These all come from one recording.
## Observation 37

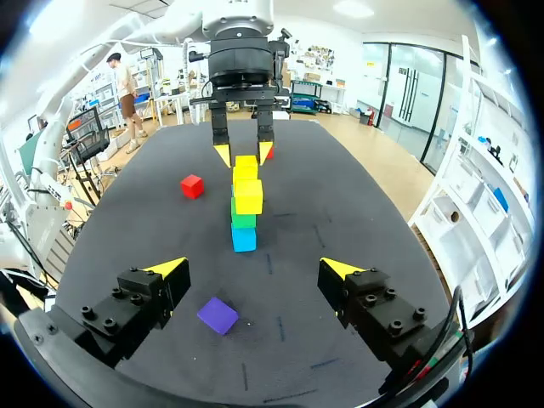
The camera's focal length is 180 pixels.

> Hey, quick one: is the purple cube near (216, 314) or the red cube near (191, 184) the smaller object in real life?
purple cube
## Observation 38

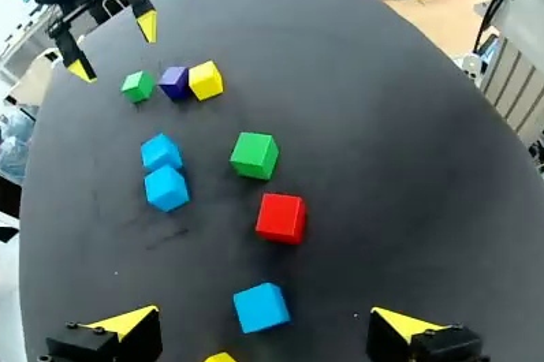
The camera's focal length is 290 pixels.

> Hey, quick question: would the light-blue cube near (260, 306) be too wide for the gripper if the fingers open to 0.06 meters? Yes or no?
No.
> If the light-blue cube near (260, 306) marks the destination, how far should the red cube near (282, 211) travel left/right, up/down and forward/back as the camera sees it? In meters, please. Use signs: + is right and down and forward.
-0.016, +0.067, -0.021
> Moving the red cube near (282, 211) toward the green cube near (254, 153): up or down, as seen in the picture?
up
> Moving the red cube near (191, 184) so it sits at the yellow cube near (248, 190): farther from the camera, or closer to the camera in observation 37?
closer
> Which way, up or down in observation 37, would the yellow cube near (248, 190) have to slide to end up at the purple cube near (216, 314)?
down
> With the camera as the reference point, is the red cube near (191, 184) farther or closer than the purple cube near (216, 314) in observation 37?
farther
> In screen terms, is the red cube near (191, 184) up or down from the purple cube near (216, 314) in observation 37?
up
